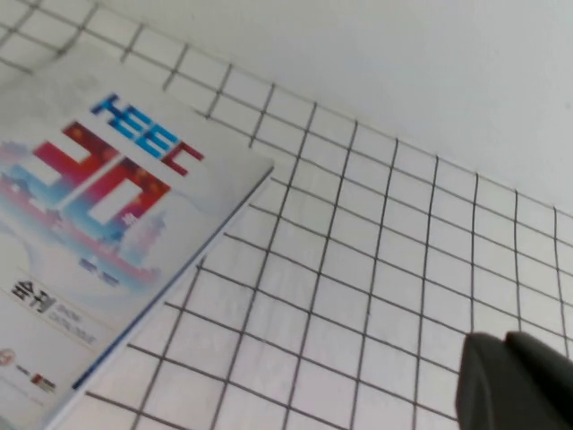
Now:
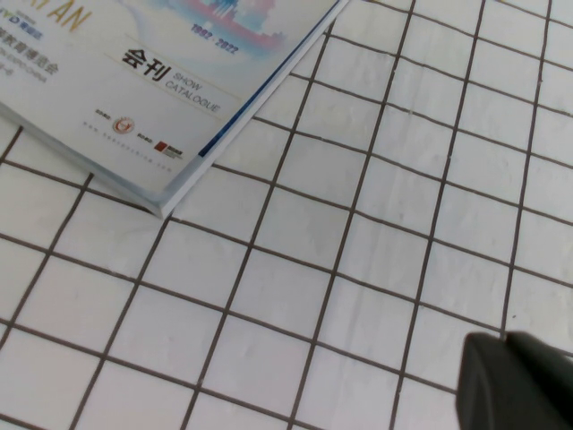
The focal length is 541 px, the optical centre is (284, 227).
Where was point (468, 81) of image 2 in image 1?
[312, 313]
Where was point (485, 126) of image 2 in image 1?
[324, 354]
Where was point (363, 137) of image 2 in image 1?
[223, 365]
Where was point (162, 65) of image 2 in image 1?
[48, 297]
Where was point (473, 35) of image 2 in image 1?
[316, 272]
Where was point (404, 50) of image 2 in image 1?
[261, 284]
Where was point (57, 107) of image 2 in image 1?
out of view
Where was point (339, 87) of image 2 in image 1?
[206, 317]
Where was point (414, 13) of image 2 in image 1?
[271, 252]
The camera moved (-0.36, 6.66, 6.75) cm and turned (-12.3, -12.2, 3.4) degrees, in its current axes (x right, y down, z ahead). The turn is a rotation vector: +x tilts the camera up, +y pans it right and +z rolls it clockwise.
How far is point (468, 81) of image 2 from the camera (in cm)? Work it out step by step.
Match in image 1: (312, 313)
Lens distortion: small
With the camera's turn undone = (312, 313) rotated by (12.3, 12.2, -3.4) degrees = (432, 191)
Parallax in y = 191 - 81 = 110 px
Pixels from centre = 191 - 227 = -36 px
Depth = (focal length * move down - pixels from centre * move ahead) / parallax = (541 * 6.66 - (-36) * 6.75) / 110 = (3603.06 - (-243)) / 110 = 3846.06 / 110 = 35.0 cm
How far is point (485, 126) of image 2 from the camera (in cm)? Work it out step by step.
Match in image 1: (324, 354)
Lens distortion: small
With the camera's turn undone = (324, 354) rotated by (12.3, 12.2, -3.4) degrees = (445, 232)
Parallax in y = 232 - 126 = 106 px
Pixels from centre = 232 - 227 = 5 px
Depth = (focal length * move down - pixels from centre * move ahead) / parallax = (541 * 6.66 - 5 * 6.75) / 106 = (3603.06 - 33.75) / 106 = 3569.31 / 106 = 33.7 cm
